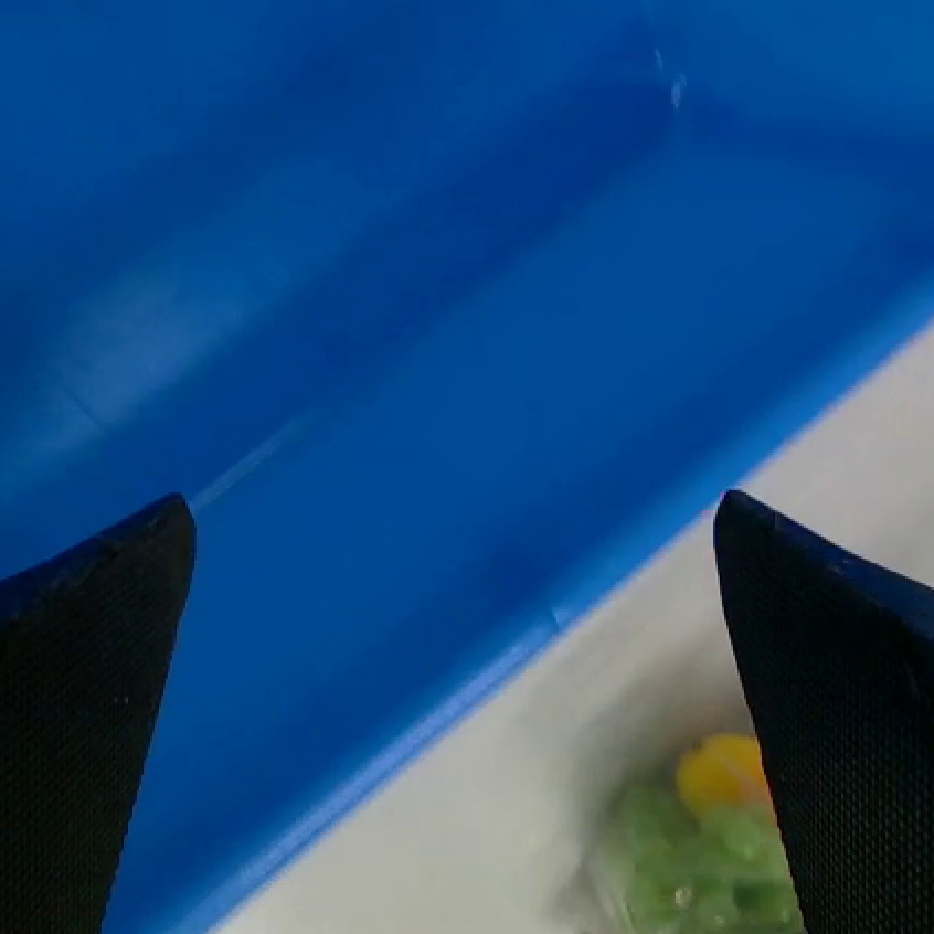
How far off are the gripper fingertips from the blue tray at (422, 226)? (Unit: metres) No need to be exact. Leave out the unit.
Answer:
0.17
